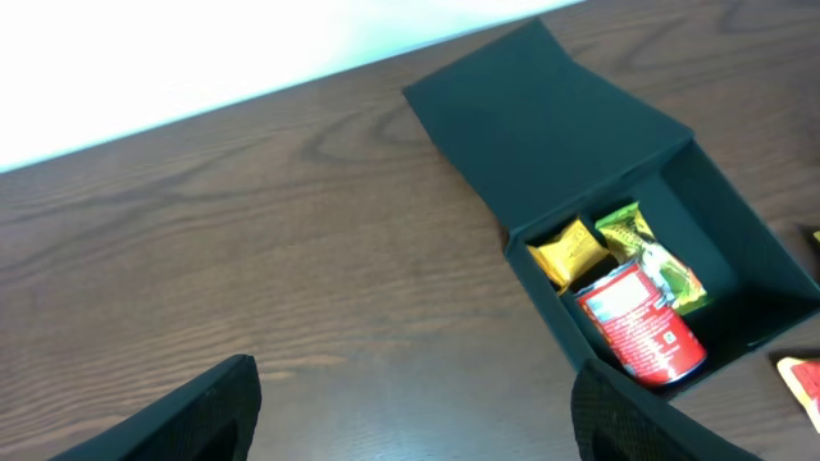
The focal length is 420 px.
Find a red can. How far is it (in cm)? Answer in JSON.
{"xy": [650, 338], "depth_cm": 35.8}
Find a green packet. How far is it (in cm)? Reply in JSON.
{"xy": [624, 229], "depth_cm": 41.7}
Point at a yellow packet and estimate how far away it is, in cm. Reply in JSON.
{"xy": [573, 251], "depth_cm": 42.1}
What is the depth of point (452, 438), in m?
0.418
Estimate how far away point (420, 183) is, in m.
0.493
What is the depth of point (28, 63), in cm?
46.1
